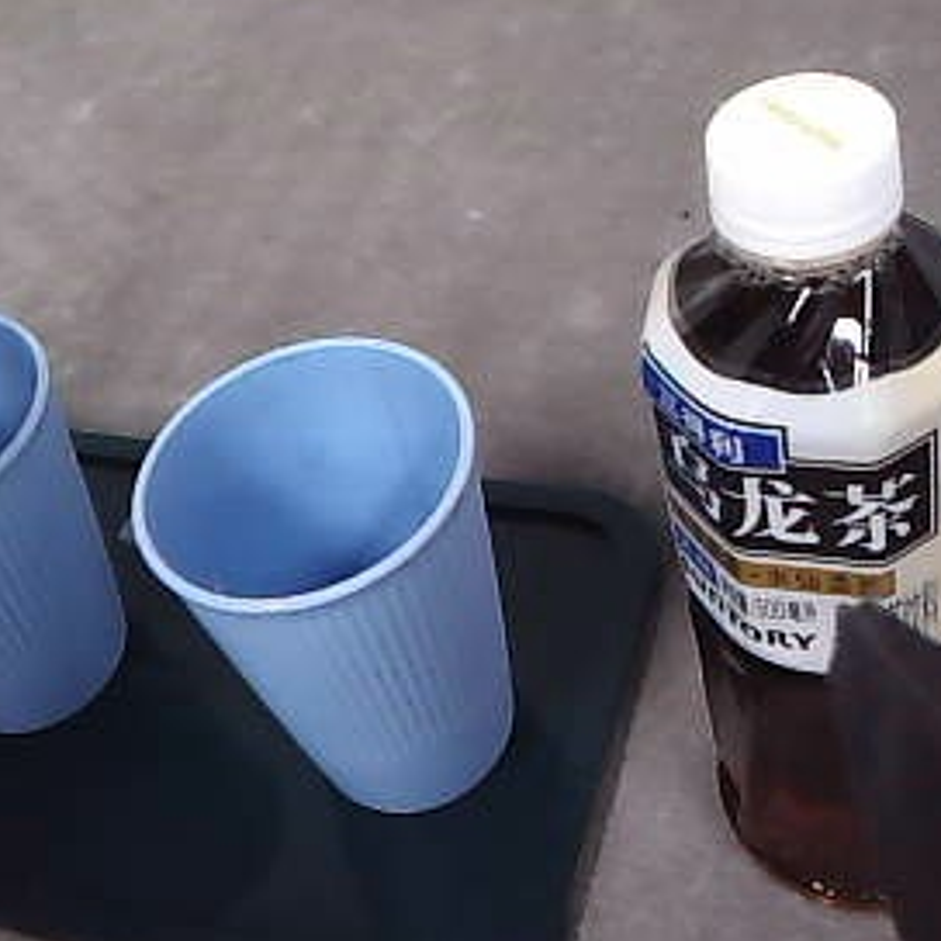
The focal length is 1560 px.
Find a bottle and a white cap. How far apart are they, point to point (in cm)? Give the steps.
Bottle: pixel (814, 340), depth: about 25.8 cm
White cap: pixel (804, 150), depth: about 25.0 cm
Gap in the image plane: about 3.1 cm
Depth gap = 25.8 - 25.0 = 0.8 cm
Straight-line distance = sqrt(gap in the image plane^2 + depth gap^2) = sqrt(3.1^2 + 0.8^2) = 3.2 cm
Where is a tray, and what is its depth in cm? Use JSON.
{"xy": [160, 828], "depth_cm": 41.9}
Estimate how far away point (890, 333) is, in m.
0.257
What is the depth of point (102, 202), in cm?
64.3
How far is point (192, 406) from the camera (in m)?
0.386
